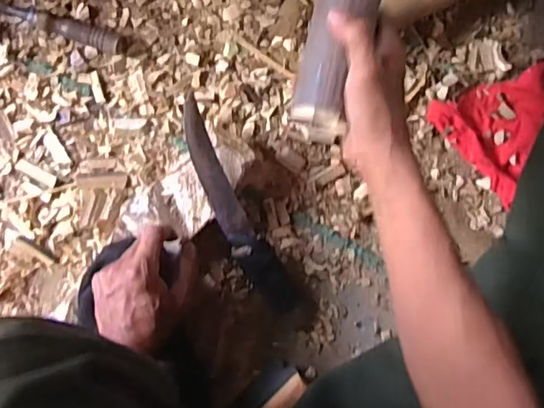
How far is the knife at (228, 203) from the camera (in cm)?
61.8
